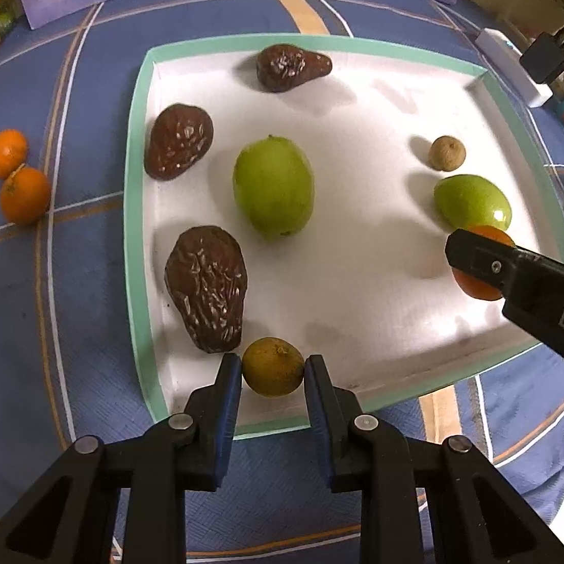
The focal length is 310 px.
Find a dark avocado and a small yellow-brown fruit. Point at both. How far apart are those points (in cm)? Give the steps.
Dark avocado: at (208, 288), depth ≈ 12.8 cm
Small yellow-brown fruit: at (273, 365), depth ≈ 11.8 cm
Offset across the image ≈ 4.0 cm
Depth offset = 12.8 - 11.8 = 1.0 cm
Distance = sqrt(offset across the image^2 + depth offset^2) = sqrt(4.0^2 + 1.0^2) = 4.1 cm
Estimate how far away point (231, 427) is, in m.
0.088
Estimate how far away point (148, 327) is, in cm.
13.4
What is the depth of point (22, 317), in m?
0.144
